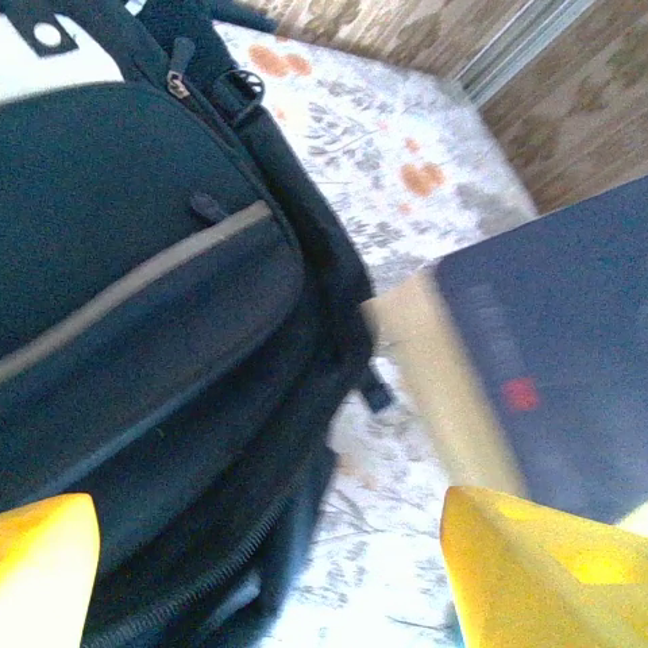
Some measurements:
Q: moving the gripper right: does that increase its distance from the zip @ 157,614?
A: Yep.
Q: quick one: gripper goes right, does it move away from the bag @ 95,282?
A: Yep.
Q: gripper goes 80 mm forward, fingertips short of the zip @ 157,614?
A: Nope.
